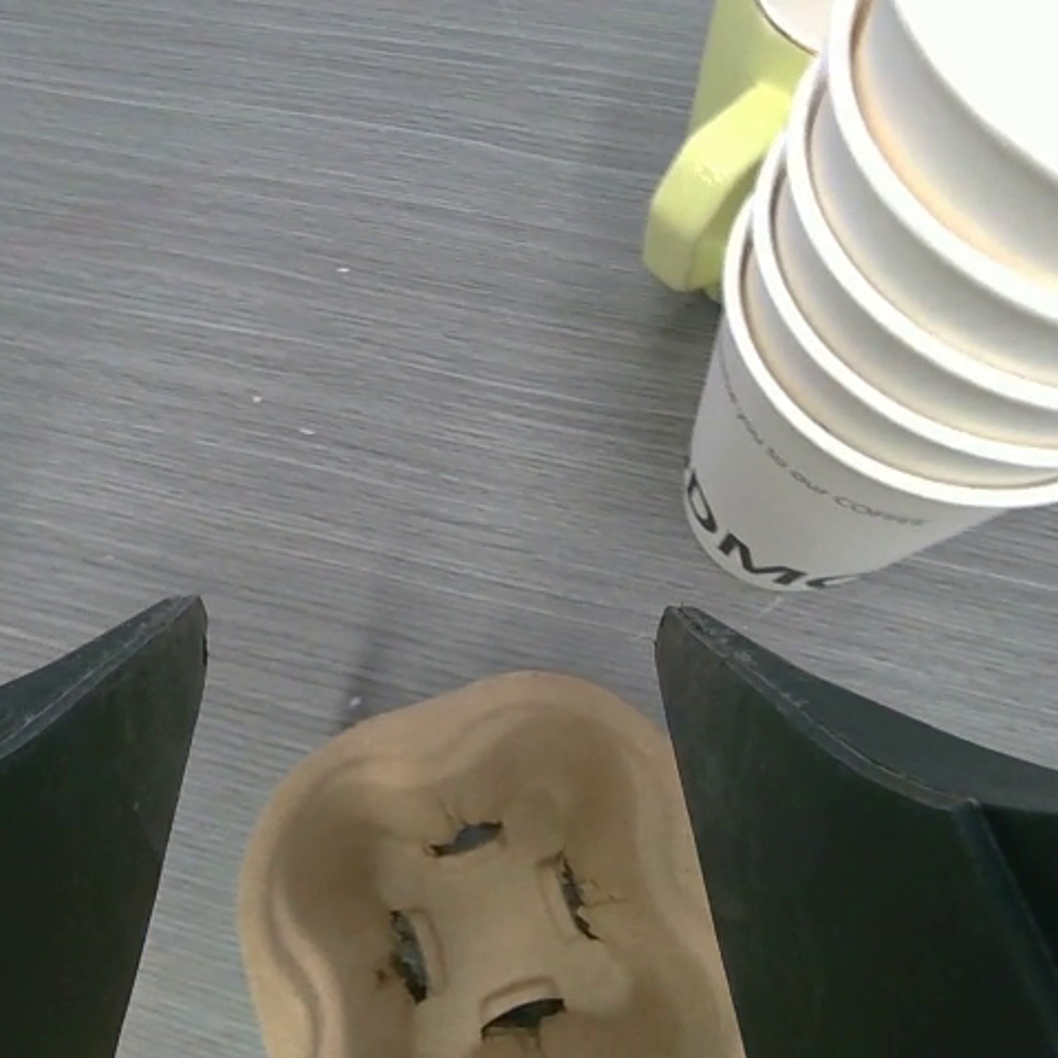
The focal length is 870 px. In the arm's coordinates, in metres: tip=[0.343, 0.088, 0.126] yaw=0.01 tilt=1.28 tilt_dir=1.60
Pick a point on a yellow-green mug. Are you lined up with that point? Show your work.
Yellow-green mug: at (759, 49)
Going straight down, the gripper lands at: (440, 697)
Error right in the image ≈ 0.074 m
Error up in the image ≈ 0.136 m
Image right, in the arm's axes = (cos(yaw), sin(yaw)) = (cos(0.01), sin(0.01)) = (1.000, 0.010)
Image up, in the arm's axes = (-sin(yaw), cos(yaw)) = (-0.010, 1.000)
Move = error right × image right + error up × image up = 0.074 × (1.000, 0.010) + 0.136 × (-0.010, 1.000) = (0.073, 0.137) m
Goal = tip + move = (0.343, 0.088) + (0.073, 0.137) = (0.416, 0.225) m
Length of the move = √(0.073² + 0.137²) = 0.155 m
Lined up (within 0.02 m)? 0.155 ≥ 0.02, so no
